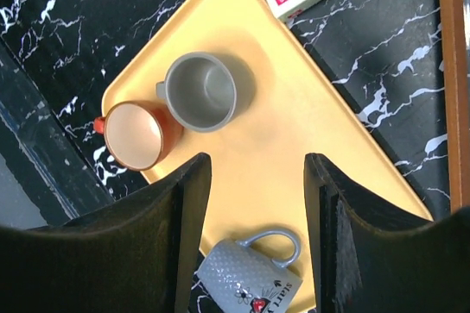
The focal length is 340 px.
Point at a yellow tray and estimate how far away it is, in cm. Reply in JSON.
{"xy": [296, 116], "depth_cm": 30.9}
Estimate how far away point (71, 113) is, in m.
0.397
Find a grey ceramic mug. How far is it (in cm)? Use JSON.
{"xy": [252, 285], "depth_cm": 30.0}
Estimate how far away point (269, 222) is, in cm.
34.2
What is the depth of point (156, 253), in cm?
7.5
